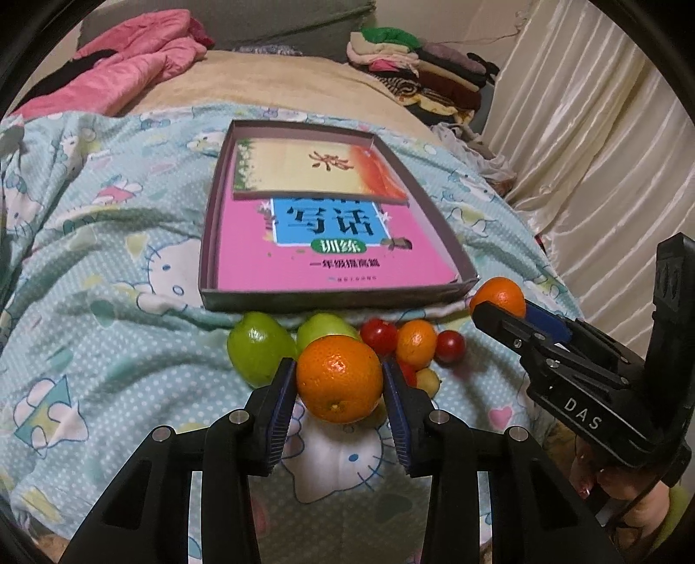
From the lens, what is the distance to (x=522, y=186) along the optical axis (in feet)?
3.778

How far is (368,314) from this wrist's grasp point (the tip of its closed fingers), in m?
0.074

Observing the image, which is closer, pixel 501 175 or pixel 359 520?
pixel 359 520

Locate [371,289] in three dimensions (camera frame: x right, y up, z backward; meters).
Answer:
(0.020, 0.005, -0.179)

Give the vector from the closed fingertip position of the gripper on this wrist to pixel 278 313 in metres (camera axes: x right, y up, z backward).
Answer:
(-0.042, 0.024, -0.046)

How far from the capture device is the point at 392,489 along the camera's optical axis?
0.457ft

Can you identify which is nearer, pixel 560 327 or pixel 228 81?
pixel 560 327

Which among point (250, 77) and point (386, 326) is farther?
point (250, 77)

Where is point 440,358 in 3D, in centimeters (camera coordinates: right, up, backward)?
(8.0, -5.0, -20.5)

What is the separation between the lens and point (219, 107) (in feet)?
1.118

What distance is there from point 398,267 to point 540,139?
158.3cm

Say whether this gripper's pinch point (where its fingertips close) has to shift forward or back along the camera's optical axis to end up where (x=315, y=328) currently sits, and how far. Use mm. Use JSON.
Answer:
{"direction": "forward", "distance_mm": 38}

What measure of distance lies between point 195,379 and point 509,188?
1.635 metres

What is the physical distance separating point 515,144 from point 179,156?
1.831m

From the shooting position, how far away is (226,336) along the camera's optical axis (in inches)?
6.22

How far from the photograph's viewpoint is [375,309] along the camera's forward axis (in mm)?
203

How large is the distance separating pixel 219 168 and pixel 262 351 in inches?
7.80

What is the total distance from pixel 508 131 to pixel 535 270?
5.288ft

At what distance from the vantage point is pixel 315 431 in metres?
0.150

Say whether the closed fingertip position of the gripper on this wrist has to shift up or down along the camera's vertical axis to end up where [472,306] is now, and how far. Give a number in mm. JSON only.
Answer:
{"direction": "up", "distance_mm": 29}

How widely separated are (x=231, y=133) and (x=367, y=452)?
38.5cm

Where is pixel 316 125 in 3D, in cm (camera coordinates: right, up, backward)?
(-3.8, 25.6, -34.0)

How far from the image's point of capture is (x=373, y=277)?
22.5cm

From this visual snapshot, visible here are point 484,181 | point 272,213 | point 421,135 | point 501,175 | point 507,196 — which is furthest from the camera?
point 507,196

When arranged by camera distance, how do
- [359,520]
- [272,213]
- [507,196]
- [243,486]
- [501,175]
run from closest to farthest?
1. [243,486]
2. [359,520]
3. [272,213]
4. [501,175]
5. [507,196]

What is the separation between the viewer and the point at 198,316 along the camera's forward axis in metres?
0.153

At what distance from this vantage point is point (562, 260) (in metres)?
1.083
